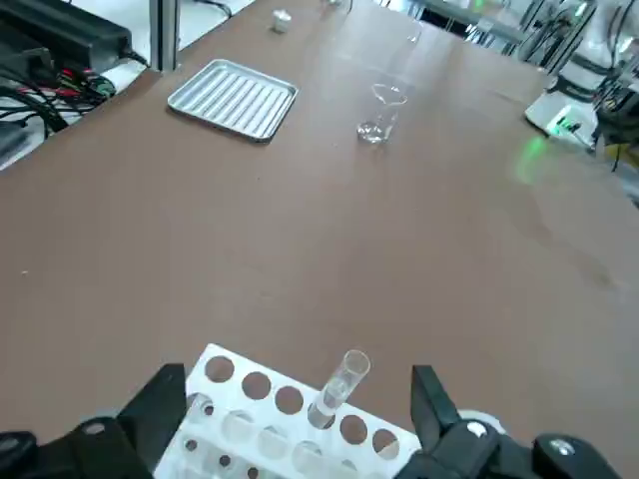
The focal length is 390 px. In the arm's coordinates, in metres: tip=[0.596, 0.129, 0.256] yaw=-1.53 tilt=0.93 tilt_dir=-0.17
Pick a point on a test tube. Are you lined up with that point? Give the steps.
Test tube: pixel (353, 368)
Going straight down, the gripper lands: below the picture
Error right in the picture ≈ 0.052 m
Error up in the picture ≈ 0.047 m
Picture right, in the arm's axes = (cos(yaw), sin(yaw)) = (cos(-1.53), sin(-1.53)) = (0.041, -0.999)
Picture up, in the arm's axes = (-sin(yaw), cos(yaw)) = (0.999, 0.041)
Move = error right × picture right + error up × picture up = 0.052 × (0.041, -0.999) + 0.047 × (0.999, 0.041) = (0.049, -0.050) m
Target = tip + move = (0.596, 0.129) + (0.049, -0.050) = (0.645, 0.079) m
Distance to move = √(0.049² + (-0.050)²) = 0.070 m
Lined up (within 0.02 m)? 0.070 ≥ 0.02, so no
